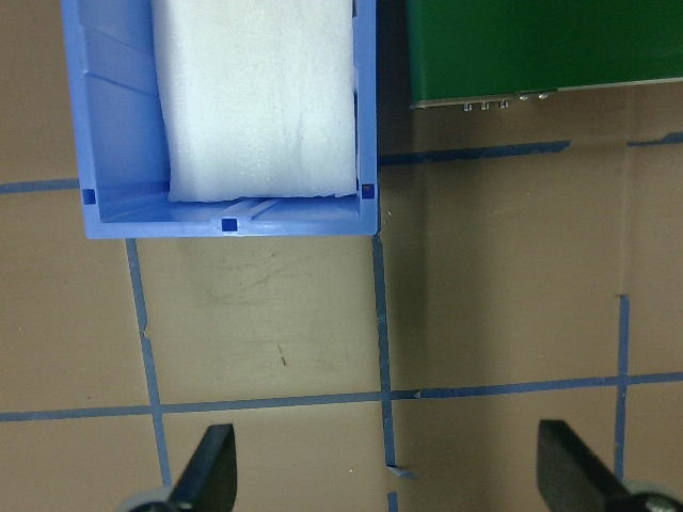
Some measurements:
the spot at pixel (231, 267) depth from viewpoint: 48.9 cm
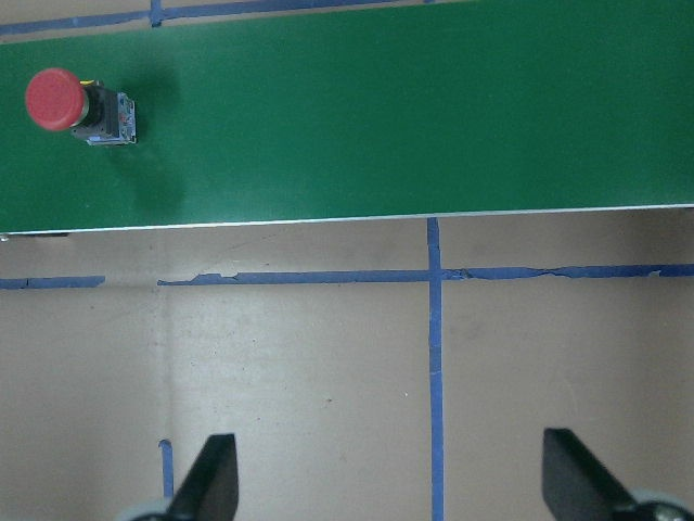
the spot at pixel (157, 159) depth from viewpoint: 38.1 cm
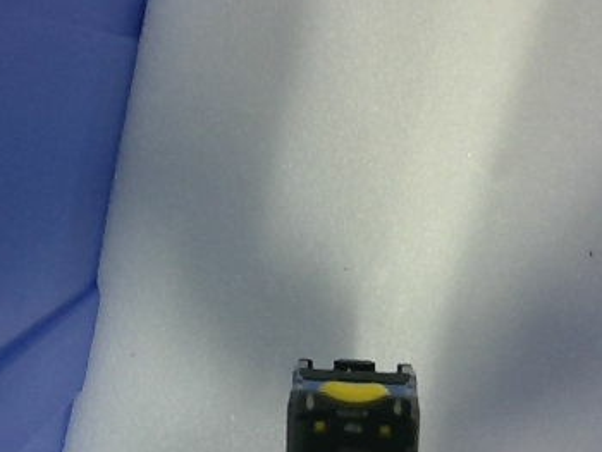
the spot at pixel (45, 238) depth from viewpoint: 18.4 cm
